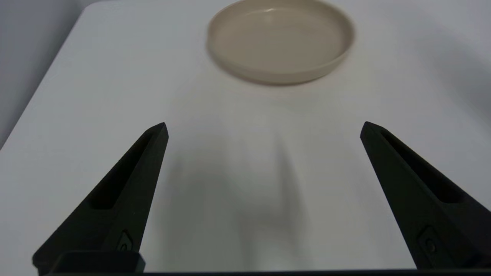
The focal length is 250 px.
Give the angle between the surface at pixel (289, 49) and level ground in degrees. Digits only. 2
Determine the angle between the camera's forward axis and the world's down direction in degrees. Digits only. 38
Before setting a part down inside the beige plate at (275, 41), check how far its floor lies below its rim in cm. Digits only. 2.5
